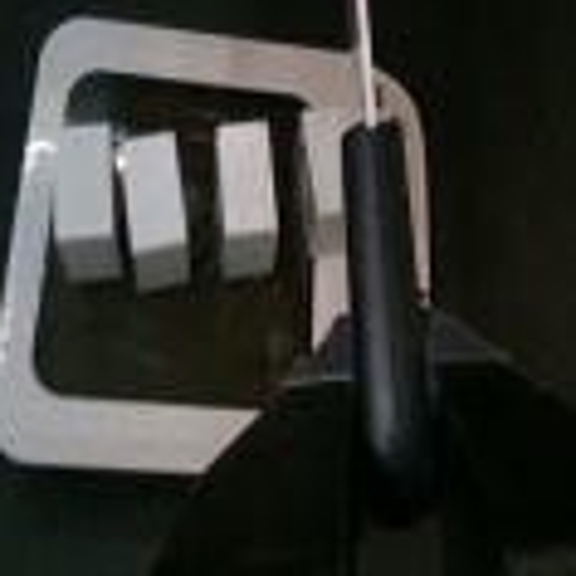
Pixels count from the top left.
Query: Depth order question: does the spot at pixel column 480, row 70 come after the spot at pixel column 266, row 295 going away from the camera? (yes/no)
Result: Yes
Query: How distant is the spot at pixel column 129, row 349 from the spot at pixel column 139, row 31? Tell me briefly.
Result: It's about 0.113 meters.
Query: Depth-wise, the spot at pixel column 129, row 349 or the spot at pixel column 407, row 56: which comes first? Tell me briefly.
Result: The spot at pixel column 129, row 349 is nearer the lens.
